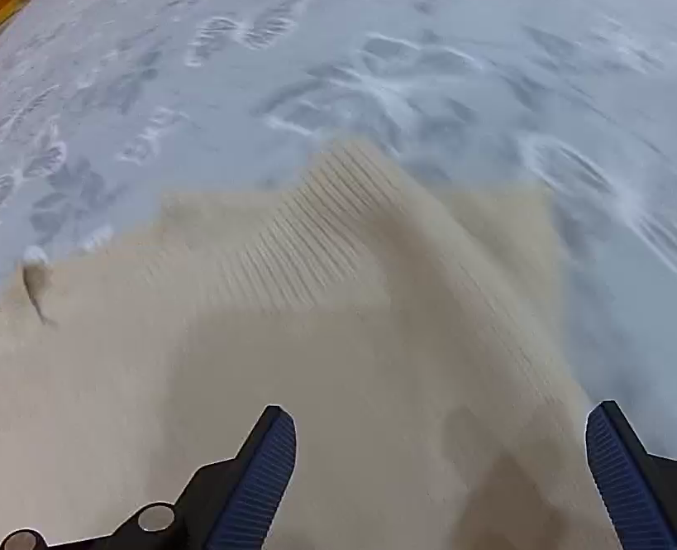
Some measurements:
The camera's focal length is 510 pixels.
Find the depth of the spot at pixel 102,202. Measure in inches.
14.8 in
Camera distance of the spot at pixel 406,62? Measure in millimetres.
341 mm
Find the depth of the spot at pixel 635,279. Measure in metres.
0.200 m
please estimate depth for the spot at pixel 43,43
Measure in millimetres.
804 mm
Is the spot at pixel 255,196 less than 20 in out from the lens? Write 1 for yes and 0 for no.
1
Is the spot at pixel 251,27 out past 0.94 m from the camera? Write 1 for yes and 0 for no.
0
